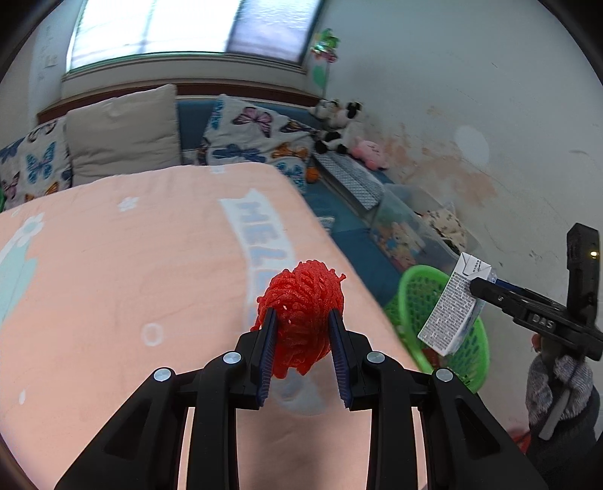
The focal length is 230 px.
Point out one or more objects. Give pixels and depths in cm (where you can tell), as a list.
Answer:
- carton (452, 305): 21.6 cm
- peach bed cover (113, 271): 23.7 cm
- crumpled red foam net (302, 302)

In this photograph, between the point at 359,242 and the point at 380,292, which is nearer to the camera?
the point at 380,292

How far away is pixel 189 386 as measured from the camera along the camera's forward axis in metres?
0.065

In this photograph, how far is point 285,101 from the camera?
1328mm

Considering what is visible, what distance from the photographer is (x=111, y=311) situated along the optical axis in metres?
0.203

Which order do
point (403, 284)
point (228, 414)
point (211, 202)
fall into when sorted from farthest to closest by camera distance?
point (211, 202) > point (403, 284) > point (228, 414)

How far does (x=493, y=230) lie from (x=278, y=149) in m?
1.085

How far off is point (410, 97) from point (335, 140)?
0.498 meters

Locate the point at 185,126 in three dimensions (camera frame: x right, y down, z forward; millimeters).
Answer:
(-565, -636, 905)

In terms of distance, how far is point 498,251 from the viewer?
70.8cm

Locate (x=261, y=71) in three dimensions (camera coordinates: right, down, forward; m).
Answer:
(-0.317, -1.488, 1.411)

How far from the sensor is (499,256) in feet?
2.312

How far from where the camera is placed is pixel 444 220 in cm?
76.6

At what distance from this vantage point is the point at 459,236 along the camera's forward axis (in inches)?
29.26

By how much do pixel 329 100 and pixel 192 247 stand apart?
158.0 cm

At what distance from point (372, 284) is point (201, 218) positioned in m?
0.632

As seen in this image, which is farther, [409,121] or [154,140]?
[409,121]

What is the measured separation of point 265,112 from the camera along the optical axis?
3.296 feet
